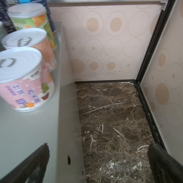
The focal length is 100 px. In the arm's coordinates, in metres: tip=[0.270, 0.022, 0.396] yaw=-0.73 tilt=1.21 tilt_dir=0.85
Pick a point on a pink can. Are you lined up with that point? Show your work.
Pink can: pixel (19, 79)
Spot straight below the gripper: (98, 159)
Offset right in the image: about -0.095 m
Offset up in the image: about 0.068 m
Image right, in the arm's axes = (cos(yaw), sin(yaw)) = (cos(-0.73), sin(-0.73)) = (0.745, -0.667)
Image up, in the arm's axes = (-sin(yaw), cos(yaw)) = (0.667, 0.745)
Move = offset right * image right + offset up * image up = -0.095 * (0.745, -0.667) + 0.068 * (0.667, 0.745) = (-0.025, 0.114) m
Goal = tip + move = (0.270, 0.022) + (-0.025, 0.114) = (0.245, 0.136) m
Distance to move = sqrt((-0.025)^2 + 0.114^2) = 0.117 m
Lined up (within 0.02 m)? 0.117 >= 0.02, so no
